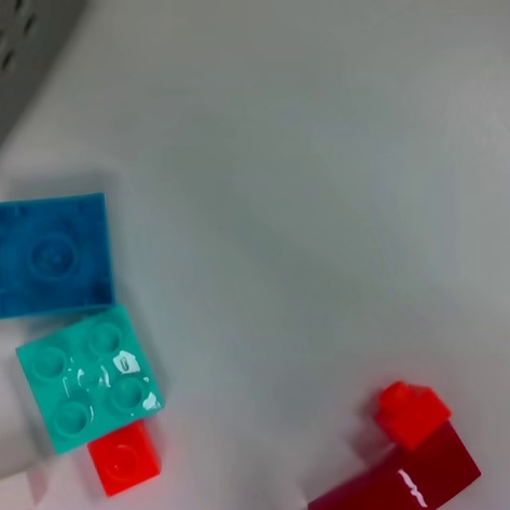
Can you tell how far the teal block located at column 87, row 376 is from the camera?

Approximately 17.8 cm

Not the length, the width: how wide is the small red block located at column 412, row 413?

Approximately 1.8 cm

How far is the dark red block located at column 398, row 479 from where the picture was taken?

Approximately 18.1 cm

What's the distance from my viewpoint to the blue block located at column 51, row 255?

Approximately 18.2 cm

Ignore everything else; how wide is the tiny red block located at column 124, row 456?

Approximately 1.6 cm

